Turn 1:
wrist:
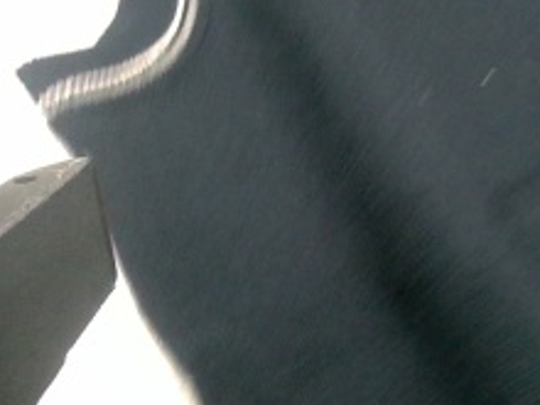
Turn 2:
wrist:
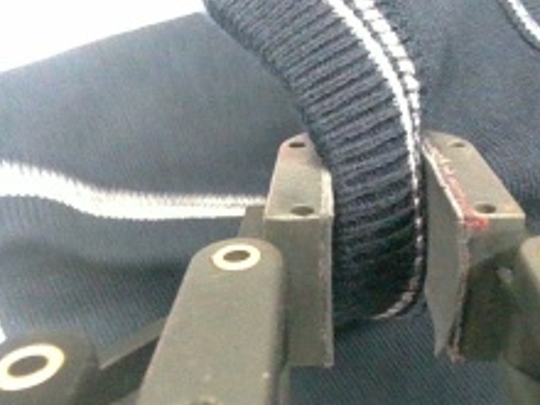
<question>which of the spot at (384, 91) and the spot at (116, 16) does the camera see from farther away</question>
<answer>the spot at (116, 16)</answer>
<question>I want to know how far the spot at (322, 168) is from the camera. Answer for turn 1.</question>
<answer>6.2in</answer>
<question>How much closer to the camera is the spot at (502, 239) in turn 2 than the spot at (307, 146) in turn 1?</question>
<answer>3.3in</answer>
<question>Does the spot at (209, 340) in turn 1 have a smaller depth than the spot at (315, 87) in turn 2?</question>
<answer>no</answer>
